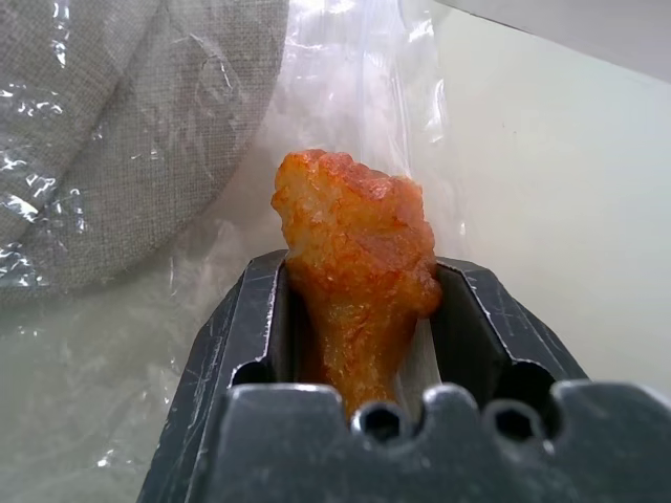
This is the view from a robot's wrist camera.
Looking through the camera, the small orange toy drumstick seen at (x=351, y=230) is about 3.2 inches away.
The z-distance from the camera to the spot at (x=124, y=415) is 3.3 inches.
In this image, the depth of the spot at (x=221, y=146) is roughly 3.7 inches.
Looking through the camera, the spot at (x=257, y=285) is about 3.1 inches away.
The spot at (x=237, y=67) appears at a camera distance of 3.7 inches.
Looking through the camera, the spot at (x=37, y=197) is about 3.1 inches away.
